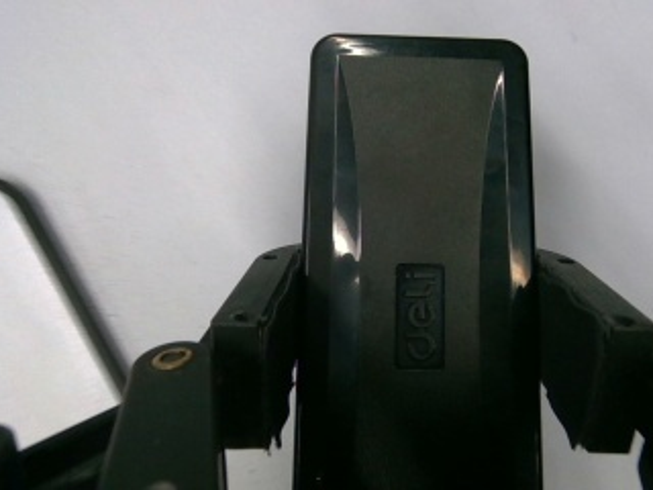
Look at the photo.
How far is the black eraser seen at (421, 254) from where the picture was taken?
It's roughly 8 cm from the lens.
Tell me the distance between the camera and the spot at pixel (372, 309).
8 cm.
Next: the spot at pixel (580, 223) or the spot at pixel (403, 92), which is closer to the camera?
The spot at pixel (403, 92) is closer.
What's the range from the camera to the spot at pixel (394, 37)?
Somewhere near 8 cm.
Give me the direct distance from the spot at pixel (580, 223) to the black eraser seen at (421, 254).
Estimated: 8 cm.
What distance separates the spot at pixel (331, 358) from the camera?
8 cm.
